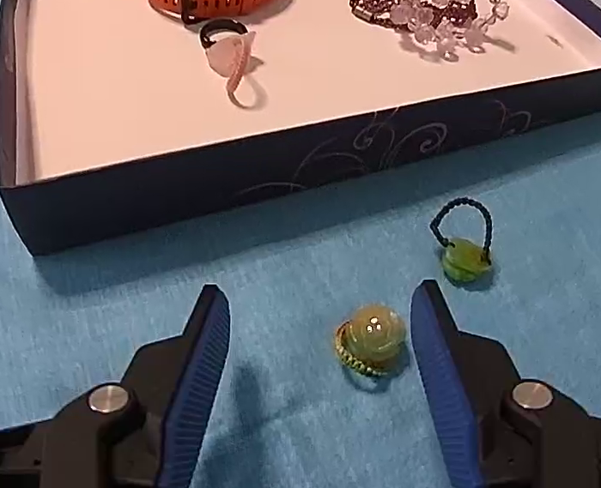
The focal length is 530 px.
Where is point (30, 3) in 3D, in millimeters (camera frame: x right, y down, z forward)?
(-146, -122, 233)

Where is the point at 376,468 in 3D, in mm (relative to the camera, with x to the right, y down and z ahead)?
(19, 60, 129)

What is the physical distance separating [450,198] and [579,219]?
0.056 meters

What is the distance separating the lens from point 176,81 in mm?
207

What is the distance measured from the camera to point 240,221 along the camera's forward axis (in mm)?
171

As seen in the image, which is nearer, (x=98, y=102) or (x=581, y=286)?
(x=581, y=286)

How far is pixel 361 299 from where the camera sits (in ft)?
0.523

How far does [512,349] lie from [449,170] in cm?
7.5

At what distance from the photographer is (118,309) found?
148 millimetres

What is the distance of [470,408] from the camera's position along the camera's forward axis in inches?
3.13

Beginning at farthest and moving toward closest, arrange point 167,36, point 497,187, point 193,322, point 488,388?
point 167,36
point 497,187
point 193,322
point 488,388

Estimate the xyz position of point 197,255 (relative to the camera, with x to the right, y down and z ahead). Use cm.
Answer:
(-3.2, 0.4, 16.2)

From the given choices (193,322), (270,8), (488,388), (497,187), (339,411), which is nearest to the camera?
(488,388)

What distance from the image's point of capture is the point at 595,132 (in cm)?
22.2

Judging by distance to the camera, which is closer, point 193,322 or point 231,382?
point 193,322

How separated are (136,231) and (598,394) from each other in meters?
0.157

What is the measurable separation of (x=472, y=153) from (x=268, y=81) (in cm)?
9.0

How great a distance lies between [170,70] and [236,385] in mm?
137

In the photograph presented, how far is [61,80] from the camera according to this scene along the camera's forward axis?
20.1 cm

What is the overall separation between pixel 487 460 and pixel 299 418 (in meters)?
0.071

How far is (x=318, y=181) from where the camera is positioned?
7.09 inches

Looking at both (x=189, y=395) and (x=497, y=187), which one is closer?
(x=189, y=395)

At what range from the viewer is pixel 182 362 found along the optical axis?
3.70 inches
